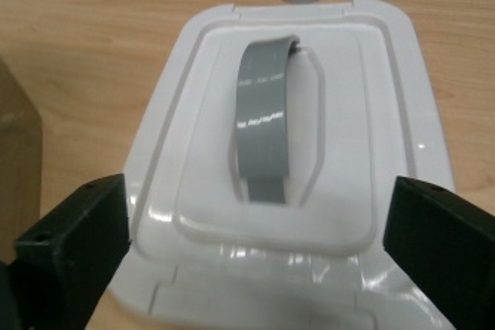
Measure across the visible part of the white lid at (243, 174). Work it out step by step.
Real size ~ 17.2 cm
Opposite edges: (125, 172), (450, 179)
Size in pixels = sqrt((450 - 125)**2 + (179 - 172)**2) = 325 px
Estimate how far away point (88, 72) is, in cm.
26.1
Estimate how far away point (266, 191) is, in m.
0.16
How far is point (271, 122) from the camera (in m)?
0.15
